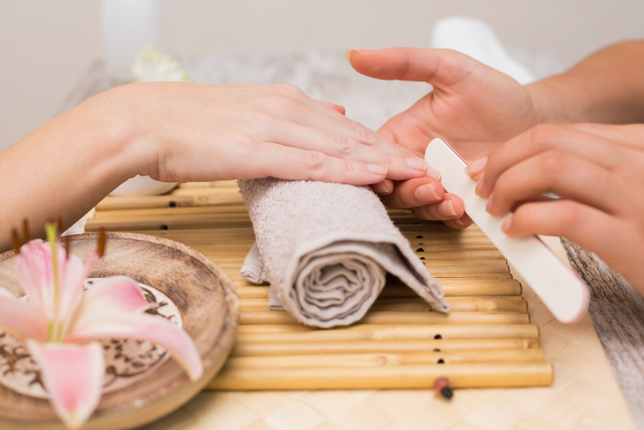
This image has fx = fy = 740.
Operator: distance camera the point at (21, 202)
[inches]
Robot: 19.3 in
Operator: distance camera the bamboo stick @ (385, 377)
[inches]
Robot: 16.3 in
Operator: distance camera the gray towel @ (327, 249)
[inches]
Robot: 16.8 in
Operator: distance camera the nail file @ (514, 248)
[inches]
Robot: 17.7 in
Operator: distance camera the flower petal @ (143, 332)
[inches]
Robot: 14.1 in
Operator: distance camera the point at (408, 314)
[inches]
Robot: 18.4 in
